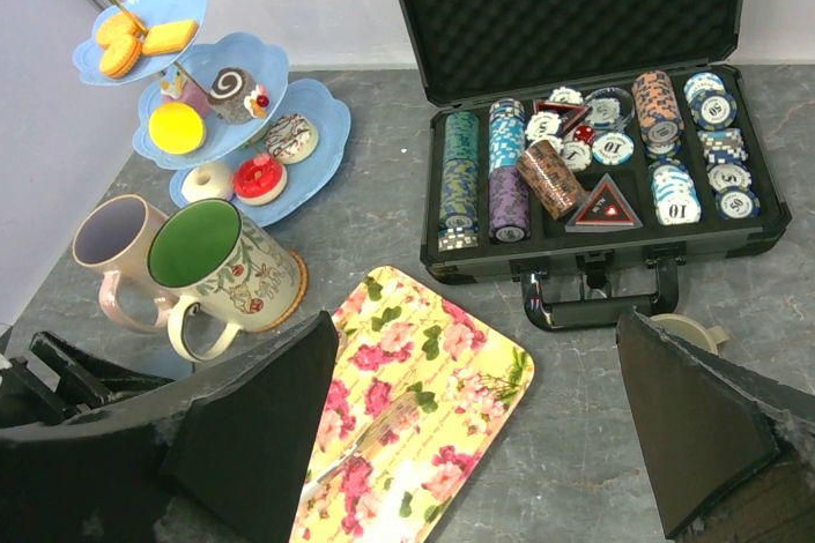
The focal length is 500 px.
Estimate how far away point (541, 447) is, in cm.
42.7
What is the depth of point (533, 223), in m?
0.477
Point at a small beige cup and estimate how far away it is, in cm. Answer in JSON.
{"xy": [120, 225], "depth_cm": 51.7}
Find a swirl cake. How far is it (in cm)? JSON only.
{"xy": [236, 97], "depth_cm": 54.8}
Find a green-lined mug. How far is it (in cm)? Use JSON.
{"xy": [219, 262], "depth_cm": 48.6}
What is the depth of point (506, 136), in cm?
51.4
